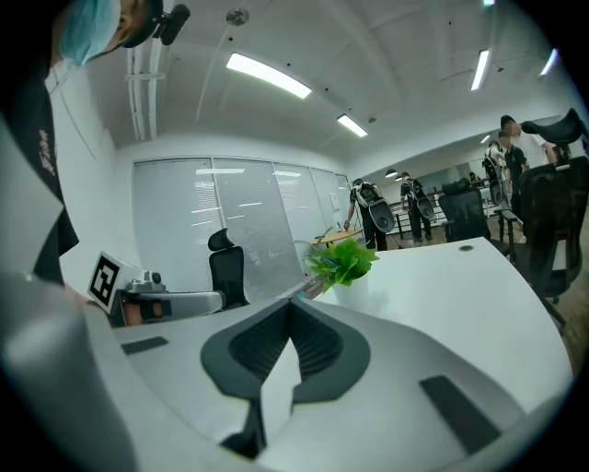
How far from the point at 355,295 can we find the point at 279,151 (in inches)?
124.24

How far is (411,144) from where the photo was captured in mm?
2819

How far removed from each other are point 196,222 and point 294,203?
181.9cm

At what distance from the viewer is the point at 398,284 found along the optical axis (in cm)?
35.7

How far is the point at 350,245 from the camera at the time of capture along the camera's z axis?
0.33 metres

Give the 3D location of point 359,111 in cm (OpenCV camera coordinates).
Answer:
(168.0, -314.2, 268.7)

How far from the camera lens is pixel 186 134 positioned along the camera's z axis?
161.1cm

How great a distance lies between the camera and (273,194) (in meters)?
2.52

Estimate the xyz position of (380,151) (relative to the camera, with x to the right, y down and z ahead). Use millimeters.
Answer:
(2675, -2528, 3527)

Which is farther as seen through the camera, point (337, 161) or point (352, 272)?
point (337, 161)

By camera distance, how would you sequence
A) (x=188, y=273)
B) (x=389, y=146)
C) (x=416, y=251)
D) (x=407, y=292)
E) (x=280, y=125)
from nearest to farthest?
(x=407, y=292), (x=416, y=251), (x=188, y=273), (x=280, y=125), (x=389, y=146)

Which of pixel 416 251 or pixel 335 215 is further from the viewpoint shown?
pixel 335 215

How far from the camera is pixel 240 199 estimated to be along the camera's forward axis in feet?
6.92

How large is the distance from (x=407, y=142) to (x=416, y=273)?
4.68 metres

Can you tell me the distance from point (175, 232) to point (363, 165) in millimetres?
5108

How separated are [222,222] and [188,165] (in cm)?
102.6

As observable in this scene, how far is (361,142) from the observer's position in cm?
374.3

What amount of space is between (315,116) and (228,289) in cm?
381.6

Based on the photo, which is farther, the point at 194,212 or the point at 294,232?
the point at 294,232

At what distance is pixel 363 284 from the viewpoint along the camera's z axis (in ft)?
1.01

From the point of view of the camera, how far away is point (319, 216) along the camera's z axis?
10.428ft

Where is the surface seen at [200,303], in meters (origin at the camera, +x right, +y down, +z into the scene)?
(-0.101, 0.076, 0.124)

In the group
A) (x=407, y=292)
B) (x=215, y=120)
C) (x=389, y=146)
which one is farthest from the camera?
(x=389, y=146)
